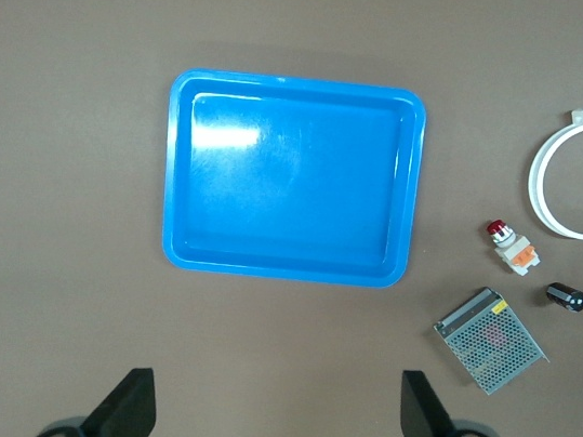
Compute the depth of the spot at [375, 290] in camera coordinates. 23.7 in
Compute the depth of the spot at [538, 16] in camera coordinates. 21.9 in
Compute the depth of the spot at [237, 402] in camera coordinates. 24.6 in
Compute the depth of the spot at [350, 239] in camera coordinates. 23.4 in
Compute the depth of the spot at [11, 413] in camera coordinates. 25.0 in
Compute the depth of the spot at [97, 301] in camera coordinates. 24.1 in
